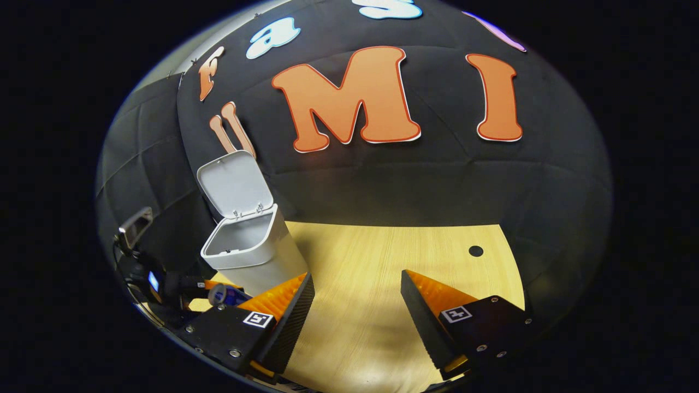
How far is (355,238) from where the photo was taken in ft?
2.092

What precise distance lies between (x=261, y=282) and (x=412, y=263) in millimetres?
440

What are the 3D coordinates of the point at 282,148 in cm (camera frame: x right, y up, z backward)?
(-23.0, 20.6, -54.3)

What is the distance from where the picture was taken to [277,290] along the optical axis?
0.111m

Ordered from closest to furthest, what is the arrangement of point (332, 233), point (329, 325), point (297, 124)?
point (329, 325), point (297, 124), point (332, 233)

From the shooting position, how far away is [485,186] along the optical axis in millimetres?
451

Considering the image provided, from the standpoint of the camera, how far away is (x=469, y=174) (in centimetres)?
45.1

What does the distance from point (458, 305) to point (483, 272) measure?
0.479 meters

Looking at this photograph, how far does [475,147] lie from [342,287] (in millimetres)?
606

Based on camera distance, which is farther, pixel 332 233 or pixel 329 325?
pixel 332 233

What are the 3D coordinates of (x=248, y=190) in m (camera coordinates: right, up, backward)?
(-0.304, 0.039, -0.465)

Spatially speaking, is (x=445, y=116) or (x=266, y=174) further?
(x=266, y=174)

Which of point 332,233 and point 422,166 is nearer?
point 422,166

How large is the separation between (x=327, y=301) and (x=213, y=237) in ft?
1.298

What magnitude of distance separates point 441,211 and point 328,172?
426 millimetres

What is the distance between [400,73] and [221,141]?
761 mm

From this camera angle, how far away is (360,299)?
16.39 inches

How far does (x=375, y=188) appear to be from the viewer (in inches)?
22.89

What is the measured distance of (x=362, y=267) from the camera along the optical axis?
52.0 cm

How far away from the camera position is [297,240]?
681 millimetres

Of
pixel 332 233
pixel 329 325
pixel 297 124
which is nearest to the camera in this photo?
pixel 329 325

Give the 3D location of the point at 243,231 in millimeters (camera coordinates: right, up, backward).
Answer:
(-371, -118, -524)

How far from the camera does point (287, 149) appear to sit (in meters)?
0.544
